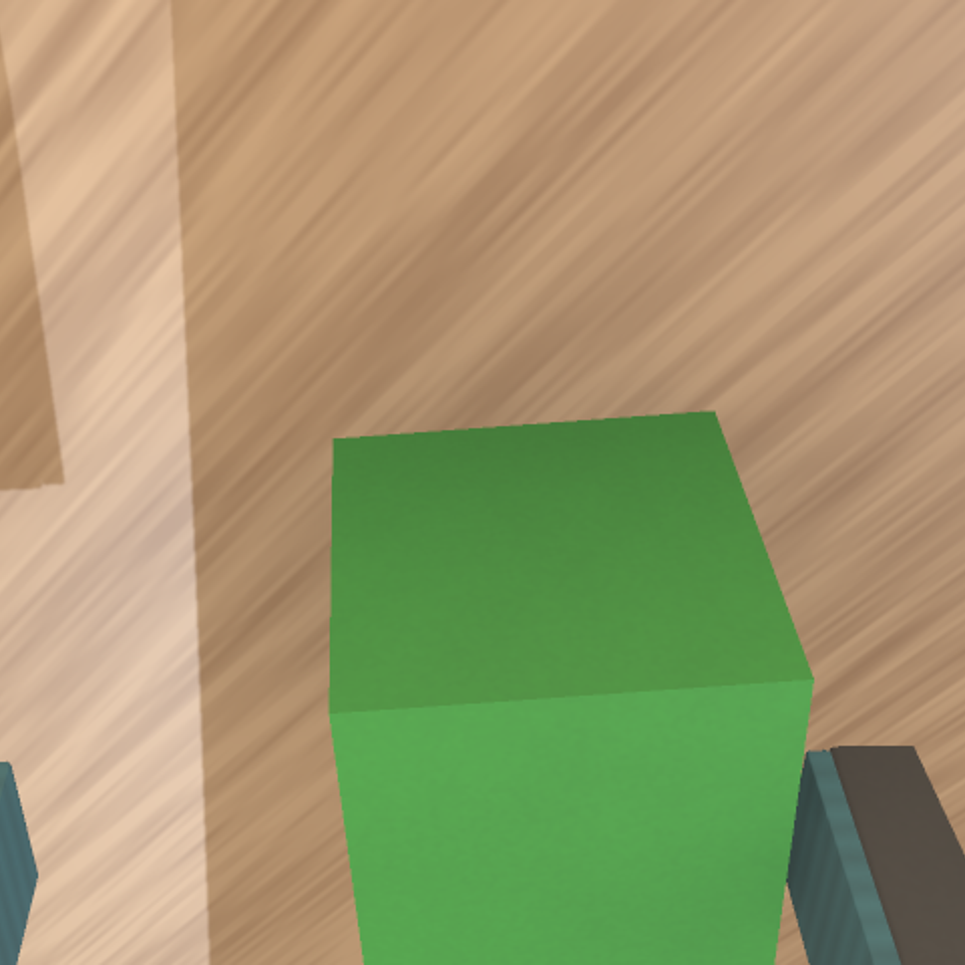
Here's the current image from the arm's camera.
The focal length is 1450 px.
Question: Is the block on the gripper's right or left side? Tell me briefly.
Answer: Right, that's it.

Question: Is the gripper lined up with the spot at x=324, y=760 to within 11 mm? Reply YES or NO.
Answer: NO.

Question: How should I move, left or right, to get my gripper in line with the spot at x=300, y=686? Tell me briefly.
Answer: Looks like left.

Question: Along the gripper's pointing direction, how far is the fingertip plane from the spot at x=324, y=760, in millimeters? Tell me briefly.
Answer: 27 mm or so.

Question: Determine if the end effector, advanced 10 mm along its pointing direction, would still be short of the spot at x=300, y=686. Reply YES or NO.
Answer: YES.

